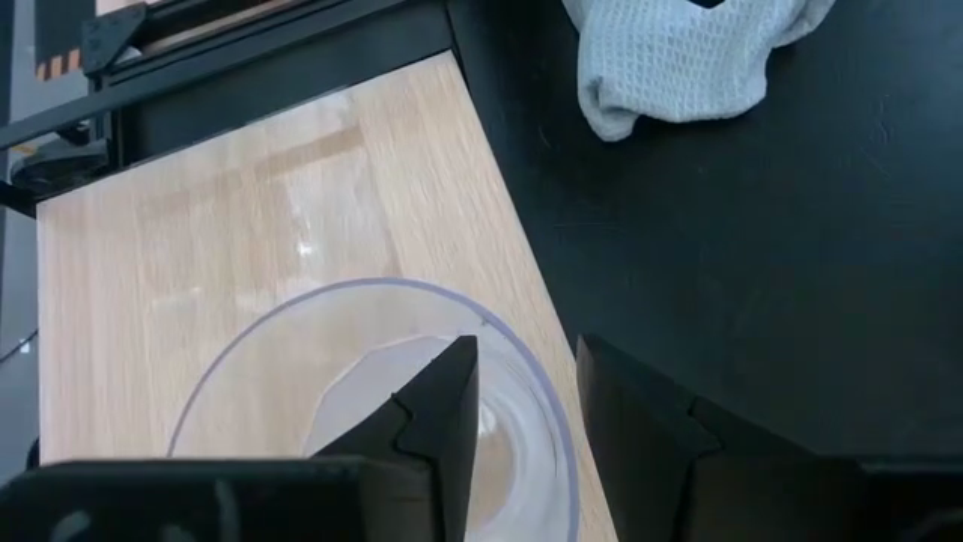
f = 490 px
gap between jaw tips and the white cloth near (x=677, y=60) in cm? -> 29.2 centimeters
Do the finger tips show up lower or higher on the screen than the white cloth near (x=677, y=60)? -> lower
